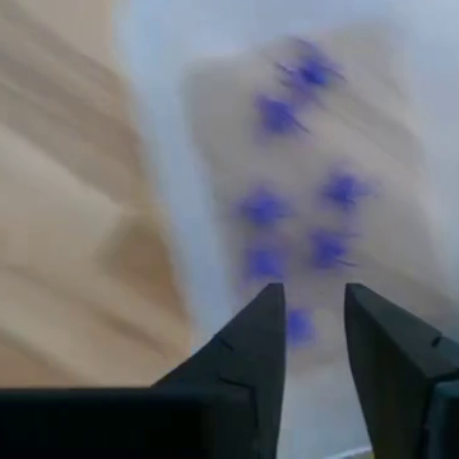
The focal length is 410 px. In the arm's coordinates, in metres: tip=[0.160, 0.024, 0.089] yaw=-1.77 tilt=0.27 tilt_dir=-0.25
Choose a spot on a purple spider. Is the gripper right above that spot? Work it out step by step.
Purple spider: pixel (263, 208)
Going straight down, the gripper lands at: (300, 245)
Error right in the picture ≈ -0.019 m
Error up in the picture ≈ 0.020 m
Picture right, in the arm's axes = (cos(yaw), sin(yaw)) = (cos(-1.77), sin(-1.77)) = (-0.198, -0.980)
Picture up, in the arm's axes = (-sin(yaw), cos(yaw)) = (0.980, -0.198)
Move = error right × picture right + error up × picture up = -0.019 × (-0.198, -0.980) + 0.020 × (0.980, -0.198) = (0.023, 0.015) m
Goal = tip + move = (0.160, 0.024) + (0.023, 0.015) = (0.183, 0.039) m
Length of the move = √(0.023² + 0.015²) = 0.027 m
Lined up (within 0.02 m)? 0.027 ≥ 0.02, so no
